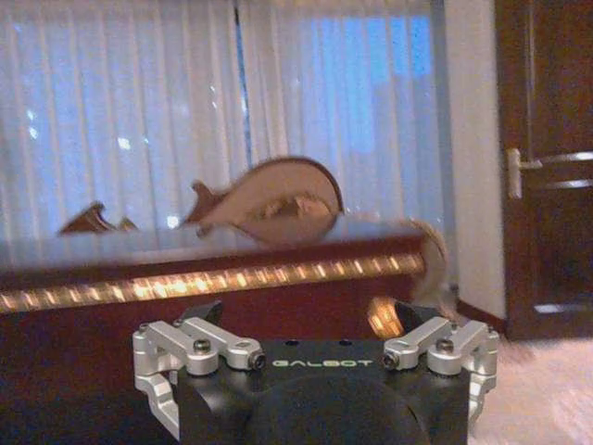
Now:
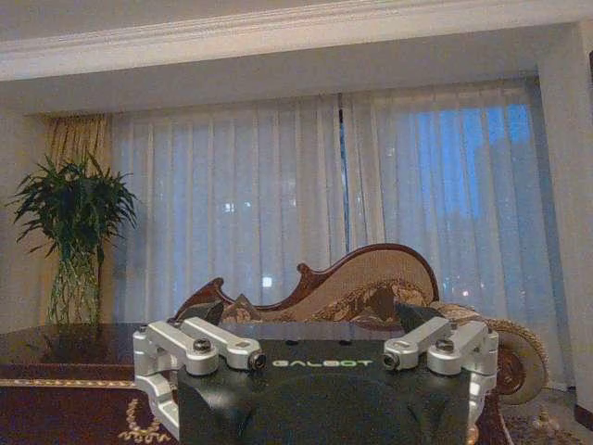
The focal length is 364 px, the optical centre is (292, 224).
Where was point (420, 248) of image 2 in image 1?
[325, 161]
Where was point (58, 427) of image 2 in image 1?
out of view
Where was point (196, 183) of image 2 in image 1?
[59, 89]
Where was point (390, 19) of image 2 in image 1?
out of view
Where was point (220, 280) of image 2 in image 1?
[100, 206]
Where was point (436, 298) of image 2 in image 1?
[341, 208]
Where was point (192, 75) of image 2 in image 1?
out of view
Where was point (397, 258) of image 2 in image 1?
[303, 172]
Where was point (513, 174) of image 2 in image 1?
[413, 89]
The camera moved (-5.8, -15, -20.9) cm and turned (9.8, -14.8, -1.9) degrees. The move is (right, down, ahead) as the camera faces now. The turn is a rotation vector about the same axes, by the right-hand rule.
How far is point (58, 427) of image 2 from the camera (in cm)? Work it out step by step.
In image 1: out of view, so can't triangulate
Depth ~ 65.7 cm
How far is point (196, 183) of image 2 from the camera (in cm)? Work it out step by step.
In image 1: (59, 89)
Lens distortion: small
With the camera's turn undone = (59, 89) rotated by (-9.8, 14.8, 1.9) degrees = (185, 162)
Parallax in y = 162 - 183 = -21 px
Pixels from centre = 162 - 224 = -62 px
Depth = (focal length * move down - pixels from centre * move ahead) / parallax = (364 * (-15) - (-62) * (-20.9)) / (-21) = (-5460 - 1295.8) / (-21) = -6755.8 / (-21) = 321.7 cm
